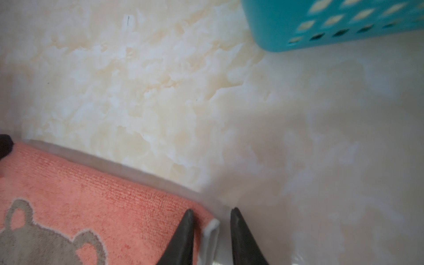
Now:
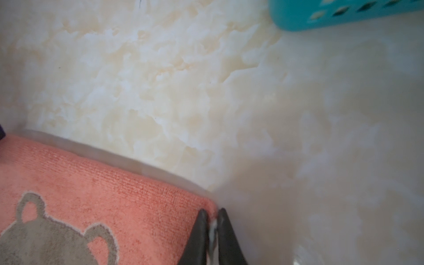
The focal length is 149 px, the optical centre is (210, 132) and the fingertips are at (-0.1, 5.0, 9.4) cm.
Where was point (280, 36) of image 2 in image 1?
[263, 56]
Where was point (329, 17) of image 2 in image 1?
[307, 41]
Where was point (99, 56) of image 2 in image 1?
[88, 72]
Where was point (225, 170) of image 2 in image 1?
[212, 187]
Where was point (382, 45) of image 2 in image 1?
[358, 66]
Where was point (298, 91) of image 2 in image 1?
[281, 109]
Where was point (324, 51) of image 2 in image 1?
[305, 71]
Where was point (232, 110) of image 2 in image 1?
[218, 127]
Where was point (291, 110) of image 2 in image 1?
[274, 128]
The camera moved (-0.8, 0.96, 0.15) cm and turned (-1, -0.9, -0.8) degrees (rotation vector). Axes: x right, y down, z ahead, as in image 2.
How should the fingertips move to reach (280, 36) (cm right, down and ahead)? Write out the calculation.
Match in image 1: (263, 56)
Lens distortion: small
Without the rotation = (263, 56) rotated by (1, 0.9, 0.8) degrees = (267, 53)
Shift in y = 53 - 36 = 17 px
Pixels from centre = 53 - 132 = -79 px
Depth = (focal length × move down - pixels from centre × move ahead) / shift = (149 × 0.96 - (-79) × 0.15) / 17 = (143.04 - (-11.85)) / 17 = 154.89 / 17 = 9.1 cm
Right of the camera ≈ 4.3 cm
Down from the camera ≈ -5.5 cm
From the fingertips = (right, down, depth) - fingertips = (4.3, -5.5, 9.1) - (-0.1, 5.0, 9.4) = (4.4, -10.5, -0.3) cm
Would closing now pinch that exact spot? no
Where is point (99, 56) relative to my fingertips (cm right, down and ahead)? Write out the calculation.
Match in image 1: (88, 72)
Lens distortion: small
Without the rotation = (88, 72) rotated by (1, 0.9, 0.8) degrees = (92, 68)
Shift in y = 68 - 56 = 12 px
Pixels from centre = 68 - 132 = -64 px
Depth = (focal length × move down - pixels from centre × move ahead) / shift = (149 × 0.96 - (-64) × 0.15) / 12 = (143.04 - (-9.6)) / 12 = 152.64 / 12 = 12.7 cm
Right of the camera ≈ -9.5 cm
Down from the camera ≈ -6.1 cm
From the fingertips = (right, down, depth) - fingertips = (-9.5, -6.1, 12.7) - (-0.1, 5.0, 9.4) = (-9.4, -11.1, 3.3) cm
Would closing now pinch that exact spot? no
